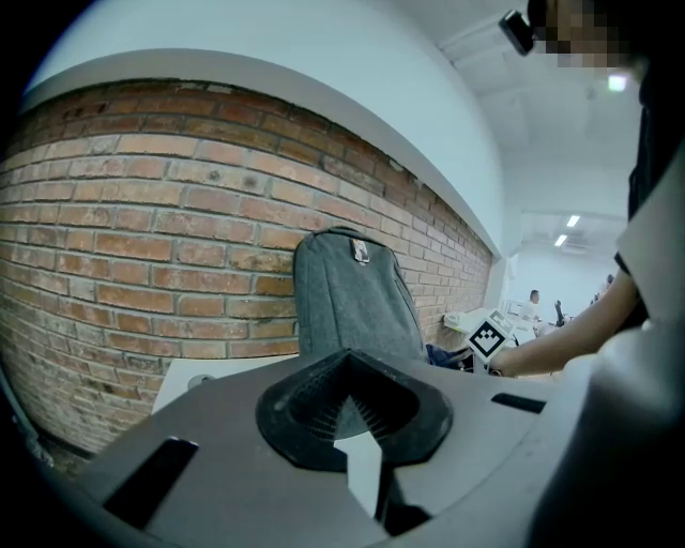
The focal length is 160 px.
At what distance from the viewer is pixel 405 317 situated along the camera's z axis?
30.6 centimetres

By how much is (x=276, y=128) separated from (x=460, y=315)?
1232mm

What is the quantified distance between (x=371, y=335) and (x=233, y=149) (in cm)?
49.1

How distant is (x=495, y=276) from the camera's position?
5.352ft

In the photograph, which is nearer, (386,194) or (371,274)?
(371,274)

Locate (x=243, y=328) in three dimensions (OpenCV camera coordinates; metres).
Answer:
(-0.253, 0.140, 0.350)

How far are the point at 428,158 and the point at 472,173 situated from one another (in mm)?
420

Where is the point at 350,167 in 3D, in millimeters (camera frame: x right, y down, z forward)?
(16, -320, 442)

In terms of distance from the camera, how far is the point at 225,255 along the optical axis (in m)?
0.310

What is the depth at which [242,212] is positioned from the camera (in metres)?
0.317

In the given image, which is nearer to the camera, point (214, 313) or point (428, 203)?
point (214, 313)

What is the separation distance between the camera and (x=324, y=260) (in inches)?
12.94

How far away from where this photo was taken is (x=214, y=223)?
287 mm

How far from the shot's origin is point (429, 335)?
2.907ft

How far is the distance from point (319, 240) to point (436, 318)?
2.925 feet

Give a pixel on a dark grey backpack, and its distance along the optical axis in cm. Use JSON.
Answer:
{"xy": [353, 295], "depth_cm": 29.6}

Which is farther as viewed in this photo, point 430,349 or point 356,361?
point 430,349

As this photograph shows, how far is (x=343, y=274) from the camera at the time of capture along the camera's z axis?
32.8 centimetres
